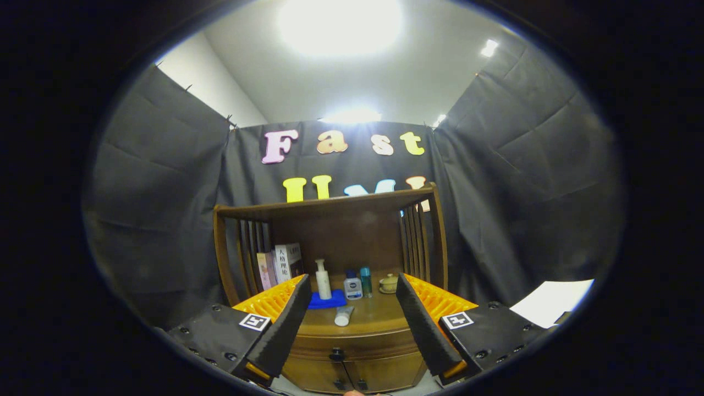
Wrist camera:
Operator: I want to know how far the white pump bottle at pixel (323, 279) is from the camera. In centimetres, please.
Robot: 57.0
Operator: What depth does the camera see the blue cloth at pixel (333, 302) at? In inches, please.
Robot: 20.5
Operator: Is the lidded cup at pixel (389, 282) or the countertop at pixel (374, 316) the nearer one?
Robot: countertop
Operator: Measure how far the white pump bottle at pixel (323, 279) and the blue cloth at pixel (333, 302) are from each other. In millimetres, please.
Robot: 100
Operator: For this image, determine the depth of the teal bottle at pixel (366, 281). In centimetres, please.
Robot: 58.1
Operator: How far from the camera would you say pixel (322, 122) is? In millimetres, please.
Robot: 1427
